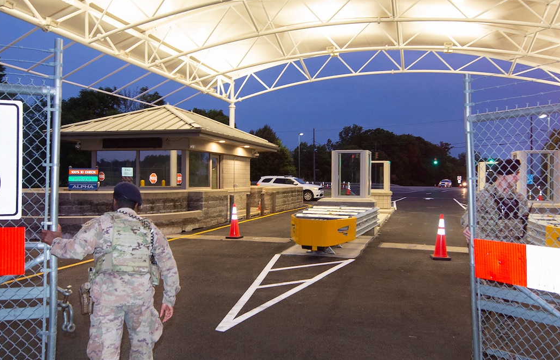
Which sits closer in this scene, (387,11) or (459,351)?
(459,351)

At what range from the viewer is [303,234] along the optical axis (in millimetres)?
10420

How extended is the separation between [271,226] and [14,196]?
44.8 feet

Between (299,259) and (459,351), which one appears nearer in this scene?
(459,351)

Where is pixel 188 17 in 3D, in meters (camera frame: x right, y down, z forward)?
(-3.17, -5.70, 16.41)

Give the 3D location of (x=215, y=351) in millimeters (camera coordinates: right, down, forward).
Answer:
(-665, 1806, 4886)

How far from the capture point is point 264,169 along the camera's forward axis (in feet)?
182

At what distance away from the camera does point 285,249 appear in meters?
11.5

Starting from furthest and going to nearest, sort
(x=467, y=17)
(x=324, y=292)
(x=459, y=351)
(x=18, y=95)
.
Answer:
(x=467, y=17) → (x=324, y=292) → (x=459, y=351) → (x=18, y=95)

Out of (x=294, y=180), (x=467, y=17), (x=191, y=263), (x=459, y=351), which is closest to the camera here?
(x=459, y=351)

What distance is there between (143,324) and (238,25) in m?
15.6

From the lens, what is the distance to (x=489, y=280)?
384 centimetres

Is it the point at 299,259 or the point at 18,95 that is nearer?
the point at 18,95

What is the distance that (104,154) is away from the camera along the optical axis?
18322 millimetres

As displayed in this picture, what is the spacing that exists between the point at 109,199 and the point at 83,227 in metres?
13.1

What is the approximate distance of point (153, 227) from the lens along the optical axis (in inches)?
153

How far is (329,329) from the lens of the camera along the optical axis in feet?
18.1

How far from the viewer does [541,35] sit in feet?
55.0

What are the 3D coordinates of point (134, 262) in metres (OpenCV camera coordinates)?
(-1.06, 0.61, 3.47)

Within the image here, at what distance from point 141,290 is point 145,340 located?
0.46 meters

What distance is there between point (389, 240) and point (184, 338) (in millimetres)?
9109

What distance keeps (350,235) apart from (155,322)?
24.7ft

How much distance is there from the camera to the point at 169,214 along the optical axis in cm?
1491
